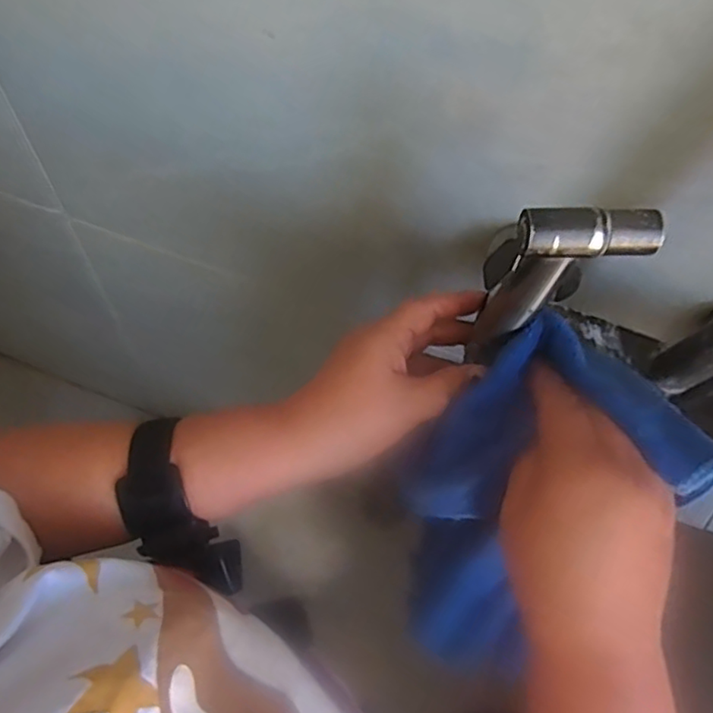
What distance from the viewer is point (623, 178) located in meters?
0.346

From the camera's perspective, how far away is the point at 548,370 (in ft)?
1.081

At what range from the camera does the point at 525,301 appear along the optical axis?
1.041 feet

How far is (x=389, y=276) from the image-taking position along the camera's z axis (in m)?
0.502

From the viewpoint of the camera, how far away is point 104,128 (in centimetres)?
44.7

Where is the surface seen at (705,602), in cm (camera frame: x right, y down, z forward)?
(31.0, 22.1, 59.9)

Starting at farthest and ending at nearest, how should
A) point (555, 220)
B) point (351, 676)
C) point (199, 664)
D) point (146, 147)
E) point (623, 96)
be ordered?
point (351, 676) > point (146, 147) > point (623, 96) > point (555, 220) > point (199, 664)

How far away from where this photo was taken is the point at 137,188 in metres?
0.502

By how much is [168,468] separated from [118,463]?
0.027 m

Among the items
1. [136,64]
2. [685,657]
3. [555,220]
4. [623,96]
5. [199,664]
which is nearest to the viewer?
[199,664]

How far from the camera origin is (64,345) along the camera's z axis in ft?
3.975

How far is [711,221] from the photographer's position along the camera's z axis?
13.98 inches

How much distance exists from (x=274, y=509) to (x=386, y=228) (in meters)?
0.673

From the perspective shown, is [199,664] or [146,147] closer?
[199,664]

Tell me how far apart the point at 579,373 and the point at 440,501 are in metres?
0.112

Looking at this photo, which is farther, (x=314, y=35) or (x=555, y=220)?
(x=314, y=35)

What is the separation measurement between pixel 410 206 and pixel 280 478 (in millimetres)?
209

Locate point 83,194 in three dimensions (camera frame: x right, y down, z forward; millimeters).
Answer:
(-255, -151, 531)

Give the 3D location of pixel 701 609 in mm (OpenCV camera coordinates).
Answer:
(307, 228, 599)

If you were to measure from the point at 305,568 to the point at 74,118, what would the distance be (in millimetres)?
785

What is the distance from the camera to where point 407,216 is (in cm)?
42.9

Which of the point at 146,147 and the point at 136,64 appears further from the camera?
the point at 146,147

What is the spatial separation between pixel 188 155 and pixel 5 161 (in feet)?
0.750
